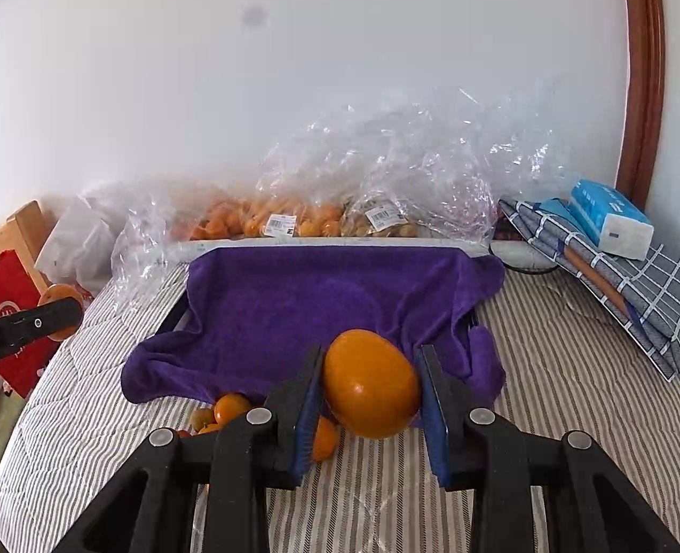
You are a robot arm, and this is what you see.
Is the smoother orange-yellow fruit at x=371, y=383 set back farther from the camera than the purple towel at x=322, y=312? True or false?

false

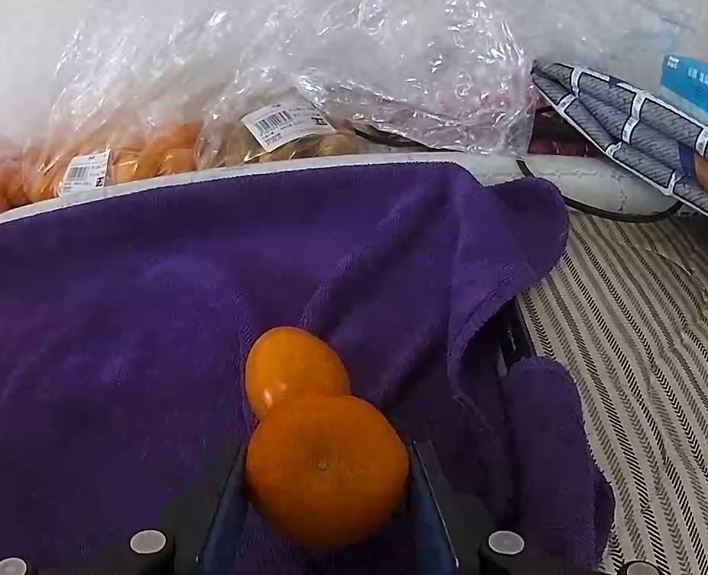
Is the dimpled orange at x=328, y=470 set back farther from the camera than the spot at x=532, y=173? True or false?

false

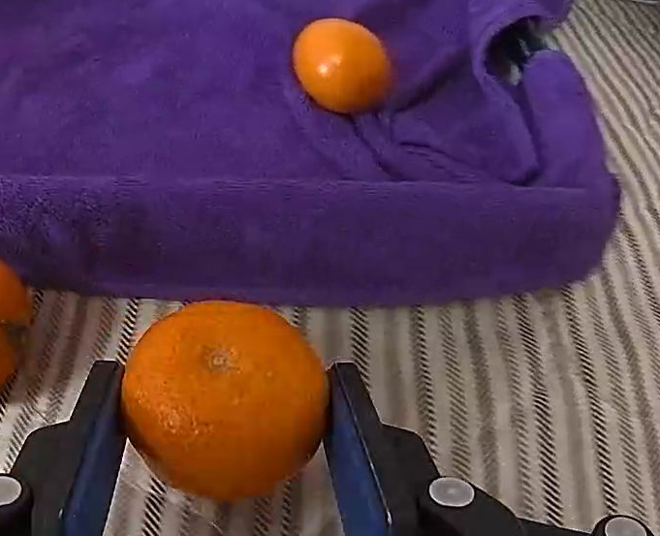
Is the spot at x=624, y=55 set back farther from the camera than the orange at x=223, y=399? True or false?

true

